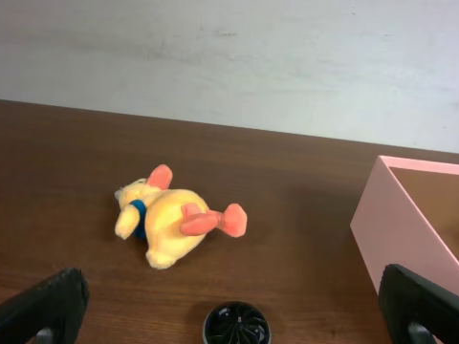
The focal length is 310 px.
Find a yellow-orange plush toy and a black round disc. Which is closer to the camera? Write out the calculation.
Yellow-orange plush toy: pixel (167, 215), depth: about 29.5 cm
Black round disc: pixel (235, 323), depth: about 24.1 cm
Comparison: 24.1 < 29.5
Closer to the camera: black round disc
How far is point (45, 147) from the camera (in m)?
0.478
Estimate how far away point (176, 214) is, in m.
0.295
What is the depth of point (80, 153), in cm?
47.5
